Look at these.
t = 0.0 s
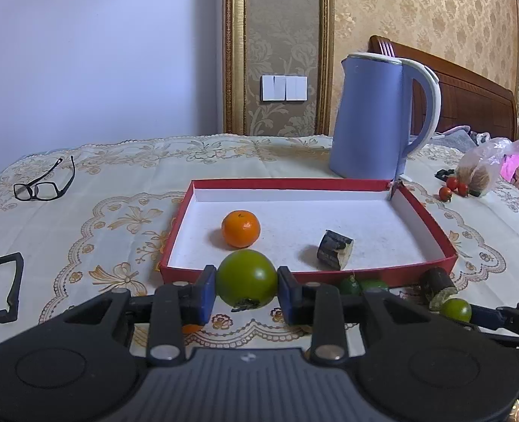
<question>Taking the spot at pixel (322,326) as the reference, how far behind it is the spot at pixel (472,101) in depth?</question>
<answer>116.1 centimeters</answer>
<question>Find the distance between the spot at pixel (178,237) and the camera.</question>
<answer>31.2 centimeters</answer>
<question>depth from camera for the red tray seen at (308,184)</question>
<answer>40.7 centimeters</answer>
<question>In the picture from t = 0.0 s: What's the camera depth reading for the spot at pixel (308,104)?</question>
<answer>97.4 centimeters</answer>
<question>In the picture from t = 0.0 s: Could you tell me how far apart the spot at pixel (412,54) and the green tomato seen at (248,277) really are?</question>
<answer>136.2 centimeters</answer>
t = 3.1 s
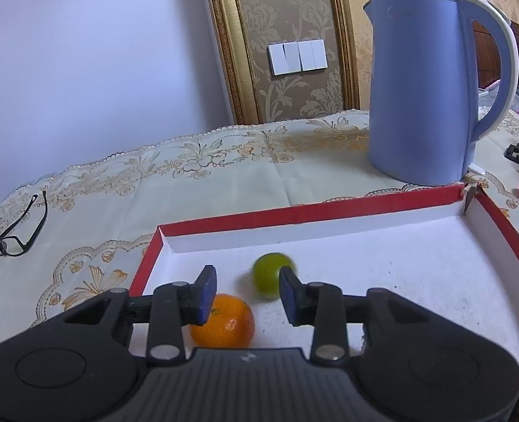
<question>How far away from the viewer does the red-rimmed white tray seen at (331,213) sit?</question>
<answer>24.4 centimeters</answer>
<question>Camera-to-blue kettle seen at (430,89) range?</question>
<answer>23.9 centimeters</answer>
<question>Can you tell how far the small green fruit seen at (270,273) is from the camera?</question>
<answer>19.5 centimeters</answer>
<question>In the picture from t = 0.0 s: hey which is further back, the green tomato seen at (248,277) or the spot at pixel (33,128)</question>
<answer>the spot at pixel (33,128)</answer>
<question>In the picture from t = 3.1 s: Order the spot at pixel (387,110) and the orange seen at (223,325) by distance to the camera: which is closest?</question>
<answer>the orange seen at (223,325)</answer>
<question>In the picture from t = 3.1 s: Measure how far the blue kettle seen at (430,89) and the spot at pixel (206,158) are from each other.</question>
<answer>33.6 centimeters</answer>
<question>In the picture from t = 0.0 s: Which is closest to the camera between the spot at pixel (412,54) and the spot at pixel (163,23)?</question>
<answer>the spot at pixel (163,23)</answer>
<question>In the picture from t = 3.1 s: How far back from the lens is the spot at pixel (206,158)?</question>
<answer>43.8 centimeters</answer>
